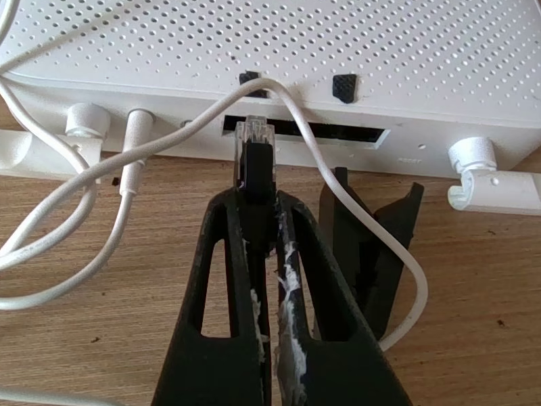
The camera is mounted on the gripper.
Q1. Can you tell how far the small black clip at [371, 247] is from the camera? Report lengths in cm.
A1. 16.1 centimeters

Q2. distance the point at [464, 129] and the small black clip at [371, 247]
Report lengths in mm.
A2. 59 millimeters

